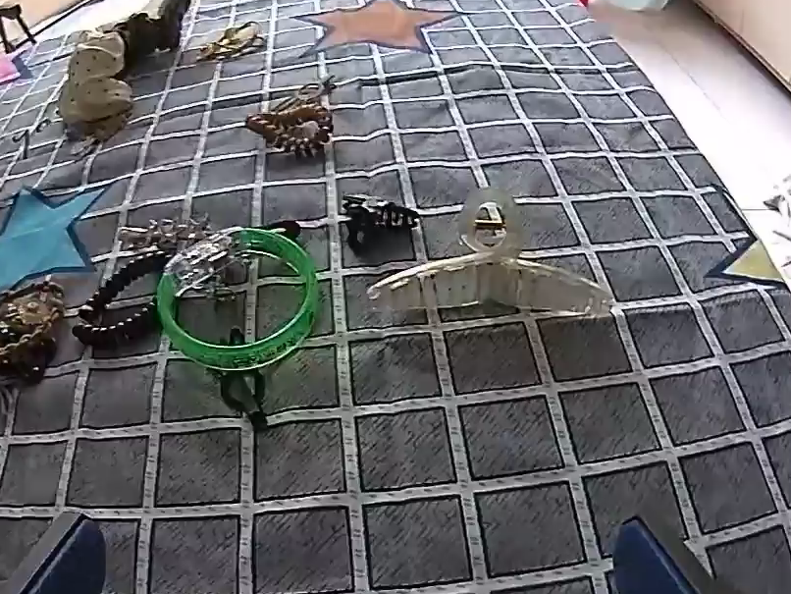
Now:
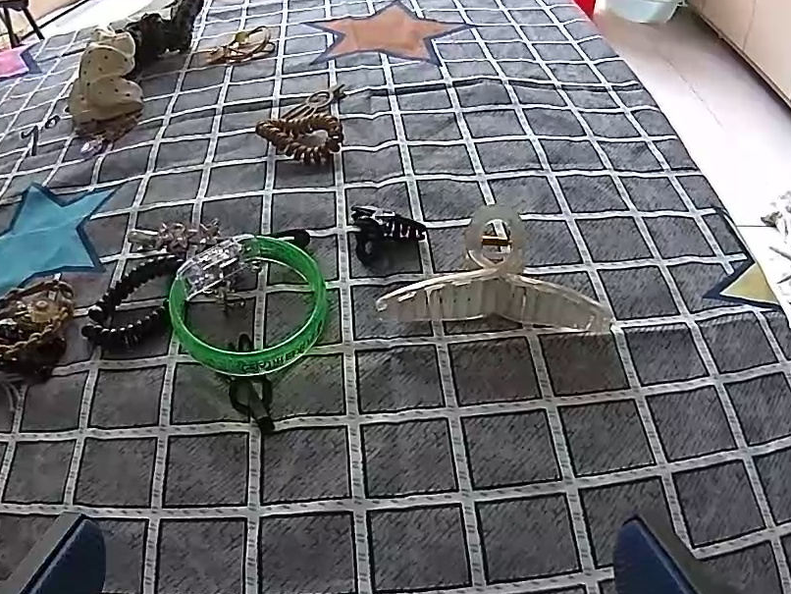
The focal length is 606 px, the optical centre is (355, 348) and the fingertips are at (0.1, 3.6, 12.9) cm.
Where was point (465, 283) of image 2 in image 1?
[459, 268]
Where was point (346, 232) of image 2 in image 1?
[338, 222]
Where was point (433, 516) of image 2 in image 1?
[431, 509]
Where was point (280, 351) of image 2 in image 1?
[270, 343]
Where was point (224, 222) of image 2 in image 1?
[214, 216]
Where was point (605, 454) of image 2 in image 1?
[607, 440]
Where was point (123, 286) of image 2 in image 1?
[113, 284]
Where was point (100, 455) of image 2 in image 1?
[92, 455]
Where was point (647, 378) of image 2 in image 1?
[649, 360]
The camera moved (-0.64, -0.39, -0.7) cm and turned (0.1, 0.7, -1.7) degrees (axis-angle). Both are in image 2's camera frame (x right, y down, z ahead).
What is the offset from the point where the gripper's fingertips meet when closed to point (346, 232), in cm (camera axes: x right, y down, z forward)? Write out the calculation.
In image 1: (338, 222)
Lens distortion: small
Without the rotation = (338, 222) rotated by (-0.1, -0.7, 1.7) degrees = (334, 222)
Shift in x = 334 - 346 = -12 px
Pixels from centre = 334 - 355 = -21 px
Depth = (focal length × move right - pixels from centre × move ahead) / shift = (606 × (-0.64) - (-21) × (-0.7)) / (-12) = (-387.84 - 14.7) / (-12) = -402.54 / (-12) = 33.5 cm
Right of the camera = (x - centre x) × depth / focal length = (346 - 355) × 33.5 / 606 = -0.5 cm
Down from the camera = (y - centre y) × depth / focal length = (232 - 348) × 33.5 / 606 = -6.4 cm
Offset = (right, down, depth) - fingertips = (-0.5, -6.4, 33.5) - (0.1, 3.6, 12.9) = (-0.6, -10.0, 20.6) cm
Would the fingertips close on that exact spot? no
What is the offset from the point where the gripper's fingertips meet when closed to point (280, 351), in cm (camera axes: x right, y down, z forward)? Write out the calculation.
In image 1: (270, 343)
Lens distortion: small
Without the rotation = (270, 343) rotated by (-0.1, -0.7, 1.7) degrees = (263, 341)
Shift in x = 263 - 280 = -17 px
Pixels from centre = 263 - 355 = -92 px
Depth = (focal length × move right - pixels from centre × move ahead) / shift = (606 × (-0.64) - (-92) × (-0.7)) / (-17) = (-387.84 - 64.4) / (-17) = -452.24 / (-17) = 26.6 cm
Right of the camera = (x - centre x) × depth / focal length = (280 - 355) × 26.6 / 606 = -3.3 cm
Down from the camera = (y - centre y) × depth / focal length = (351 - 348) × 26.6 / 606 = 0.1 cm
Offset = (right, down, depth) - fingertips = (-3.3, 0.1, 26.6) - (0.1, 3.6, 12.9) = (-3.4, -3.5, 13.7) cm
Would the fingertips close on that exact spot? no
